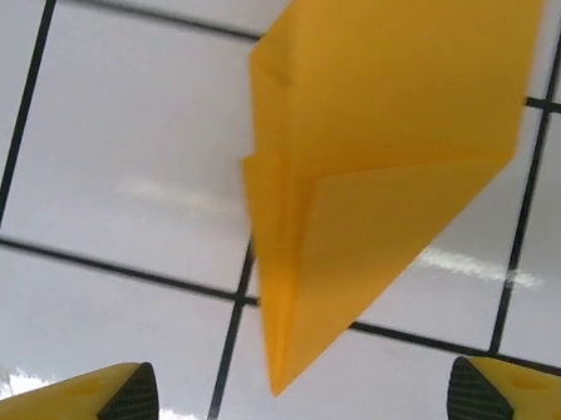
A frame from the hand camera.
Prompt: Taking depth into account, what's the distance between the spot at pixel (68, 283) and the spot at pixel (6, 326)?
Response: 2.9 centimetres

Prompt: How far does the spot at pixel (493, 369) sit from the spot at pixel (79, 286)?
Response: 16.0 centimetres

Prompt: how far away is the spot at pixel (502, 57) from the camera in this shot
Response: 17.6 centimetres

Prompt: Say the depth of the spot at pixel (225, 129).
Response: 19.3 centimetres

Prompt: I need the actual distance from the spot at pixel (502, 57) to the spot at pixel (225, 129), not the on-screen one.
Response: 10.6 centimetres

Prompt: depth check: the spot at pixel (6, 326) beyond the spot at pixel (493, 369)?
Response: yes

